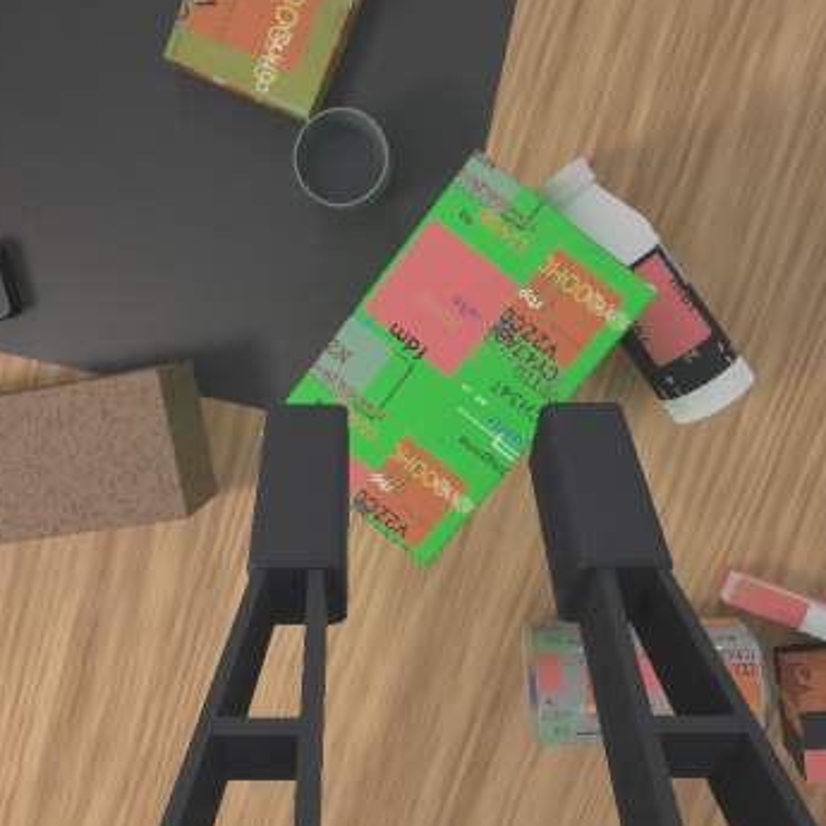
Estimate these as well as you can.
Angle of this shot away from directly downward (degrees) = 10
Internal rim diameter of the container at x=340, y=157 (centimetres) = 5
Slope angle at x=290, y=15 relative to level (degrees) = 0
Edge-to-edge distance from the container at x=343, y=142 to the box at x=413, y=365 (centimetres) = 5
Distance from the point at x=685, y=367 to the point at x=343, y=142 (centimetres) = 22
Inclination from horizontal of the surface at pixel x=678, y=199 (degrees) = 0
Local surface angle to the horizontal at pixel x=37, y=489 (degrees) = 0
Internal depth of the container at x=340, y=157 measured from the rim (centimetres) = 4
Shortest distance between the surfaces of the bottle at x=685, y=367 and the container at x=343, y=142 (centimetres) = 8
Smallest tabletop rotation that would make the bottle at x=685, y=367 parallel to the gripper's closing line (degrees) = 54
